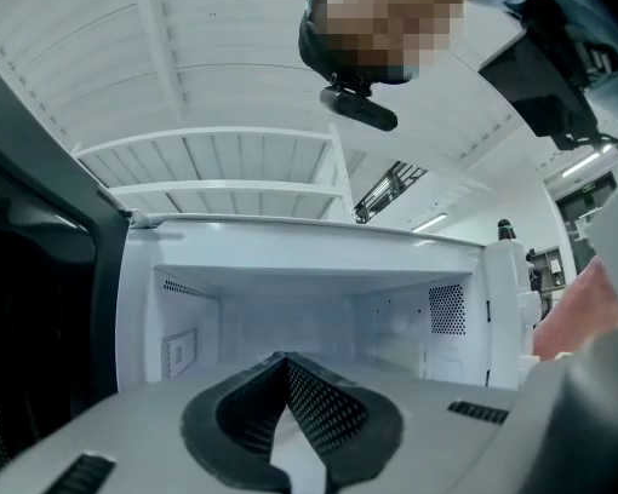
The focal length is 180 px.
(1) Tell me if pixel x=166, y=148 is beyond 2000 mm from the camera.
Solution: no
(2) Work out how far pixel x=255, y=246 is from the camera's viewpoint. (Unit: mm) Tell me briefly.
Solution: In this image, the depth of pixel x=255, y=246 is roughly 102 mm.
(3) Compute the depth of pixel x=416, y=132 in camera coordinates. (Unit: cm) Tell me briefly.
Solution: From the viewpoint of this photo, pixel x=416, y=132 is 208.4 cm away.
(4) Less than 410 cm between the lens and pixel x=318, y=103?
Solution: yes
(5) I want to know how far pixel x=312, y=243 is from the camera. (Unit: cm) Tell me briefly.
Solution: Looking through the camera, pixel x=312, y=243 is about 11.4 cm away.
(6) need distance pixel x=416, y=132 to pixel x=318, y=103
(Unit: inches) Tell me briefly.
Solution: Between pixel x=416, y=132 and pixel x=318, y=103, the distance is 52.1 in.
